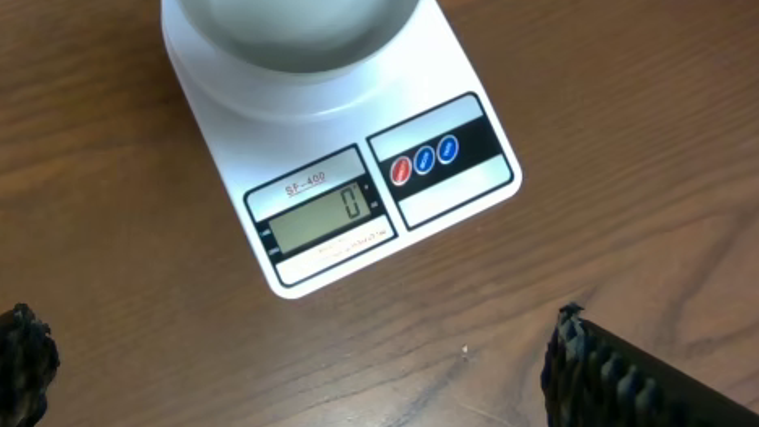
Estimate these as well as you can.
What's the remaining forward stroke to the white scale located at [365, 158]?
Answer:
The white scale is 18.6 centimetres ahead.
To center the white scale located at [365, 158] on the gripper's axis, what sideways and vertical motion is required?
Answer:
It's 3.4 centimetres to the right and 5.2 centimetres down in the gripper's frame.
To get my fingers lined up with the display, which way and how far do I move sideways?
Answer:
About 2.0 centimetres to the right.
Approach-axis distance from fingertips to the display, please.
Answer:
Looks like 17.1 centimetres.
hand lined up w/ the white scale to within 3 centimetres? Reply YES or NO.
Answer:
NO
